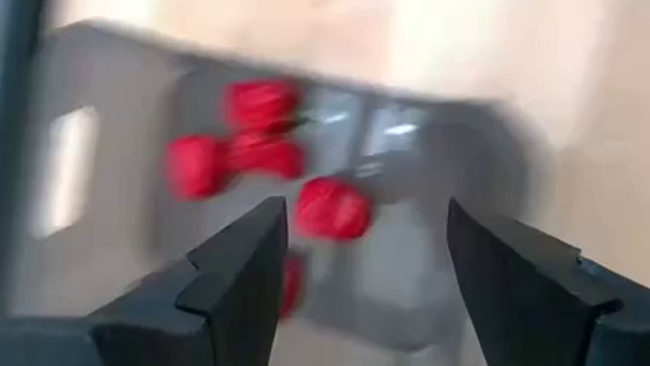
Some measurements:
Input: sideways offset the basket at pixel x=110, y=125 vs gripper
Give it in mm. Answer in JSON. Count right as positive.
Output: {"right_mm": -138}
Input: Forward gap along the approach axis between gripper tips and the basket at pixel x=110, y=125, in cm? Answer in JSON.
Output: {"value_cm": 16.2}
